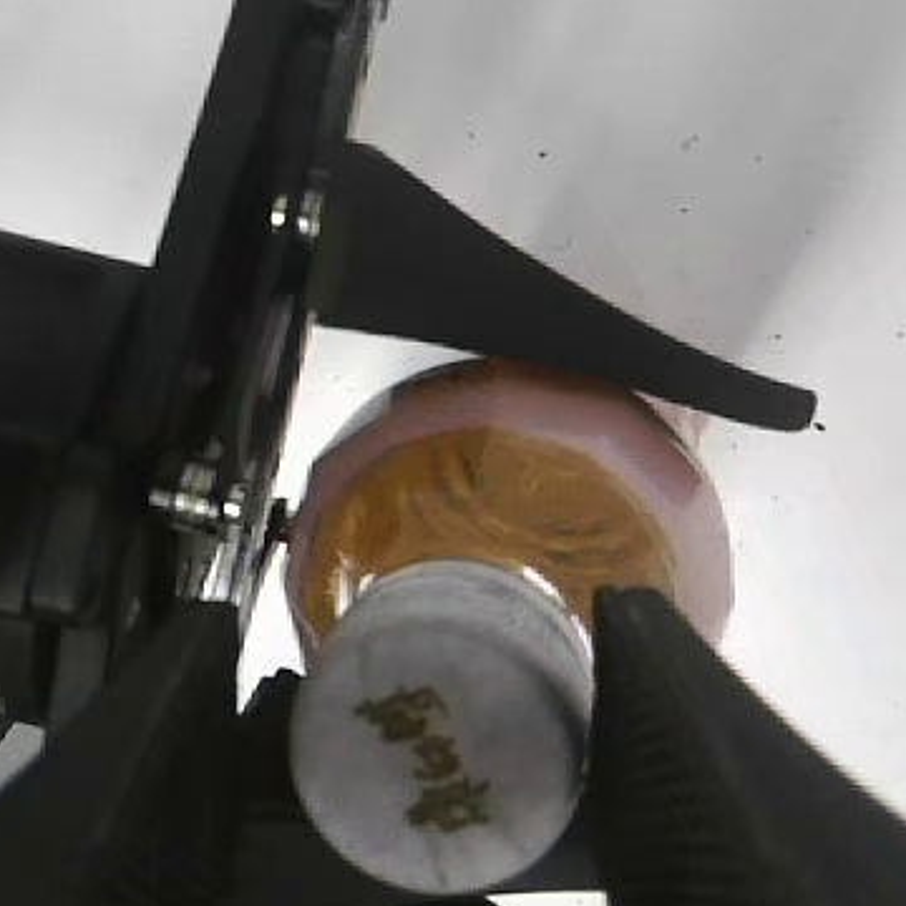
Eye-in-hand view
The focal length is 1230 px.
Sliding a ruler held flat across the picture from its bottom edge upward, which of the bottle located at (499, 489) or the white-grey cap located at (441, 703) does the ruler reach first? the white-grey cap
If you scatter-plot the objects' pixel coordinates on matplotlib's default y-up axes without inverting them, which of the white-grey cap located at (441, 703) or the bottle located at (499, 489) is plotted higher? the white-grey cap
